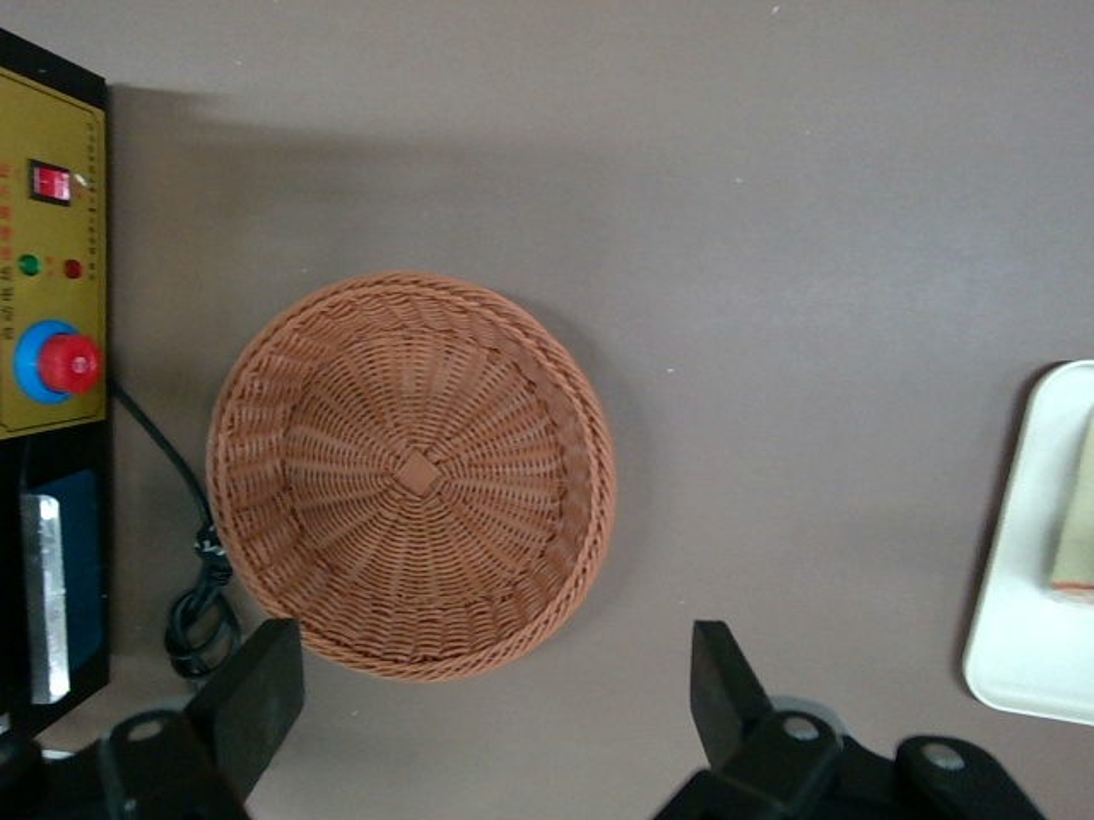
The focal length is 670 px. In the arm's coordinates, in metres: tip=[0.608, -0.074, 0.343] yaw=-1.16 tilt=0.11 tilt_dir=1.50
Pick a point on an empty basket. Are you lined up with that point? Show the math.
Empty basket: at (411, 470)
Going straight down, the gripper lands at: (574, 443)
Error right in the picture ≈ -0.124 m
Error up in the picture ≈ -0.025 m
Picture right, in the arm's axes = (cos(yaw), sin(yaw)) = (cos(-1.16), sin(-1.16)) = (0.399, -0.917)
Picture up, in the arm's axes = (-sin(yaw), cos(yaw)) = (0.917, 0.399)
Move = error right × picture right + error up × picture up = -0.124 × (0.399, -0.917) + (-0.025) × (0.917, 0.399) = (-0.072, 0.104) m
Target = tip + move = (0.608, -0.074) + (-0.072, 0.104) = (0.536, 0.030) m
Distance to move = √((-0.072)² + 0.104²) = 0.126 m
Lined up (within 0.02 m)? 0.126 ≥ 0.02, so no
